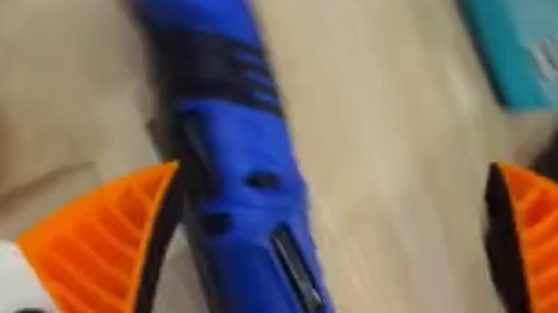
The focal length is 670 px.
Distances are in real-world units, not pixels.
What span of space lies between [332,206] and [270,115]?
0.10m

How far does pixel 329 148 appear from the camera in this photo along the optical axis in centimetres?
34.4

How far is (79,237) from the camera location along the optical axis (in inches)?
7.37

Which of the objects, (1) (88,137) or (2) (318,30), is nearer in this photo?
(1) (88,137)

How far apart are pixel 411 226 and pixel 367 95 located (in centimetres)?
9.1

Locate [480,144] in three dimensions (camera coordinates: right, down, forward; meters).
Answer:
(0.138, -0.008, 0.448)

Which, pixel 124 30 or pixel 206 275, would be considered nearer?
pixel 124 30

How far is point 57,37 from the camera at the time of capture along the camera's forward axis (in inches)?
9.46

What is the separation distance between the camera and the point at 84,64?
0.25 meters

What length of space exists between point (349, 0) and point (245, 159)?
0.13 m

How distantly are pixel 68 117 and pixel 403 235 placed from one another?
220mm

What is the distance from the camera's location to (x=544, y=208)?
0.548ft

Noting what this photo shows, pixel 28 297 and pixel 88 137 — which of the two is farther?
pixel 88 137

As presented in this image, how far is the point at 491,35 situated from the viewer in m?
0.42

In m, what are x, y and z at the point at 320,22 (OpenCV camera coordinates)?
(0.021, -0.067, 0.330)

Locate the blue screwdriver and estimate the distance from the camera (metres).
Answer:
(236, 217), 0.260 metres

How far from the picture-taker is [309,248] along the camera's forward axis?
282mm

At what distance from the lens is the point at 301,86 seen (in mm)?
326
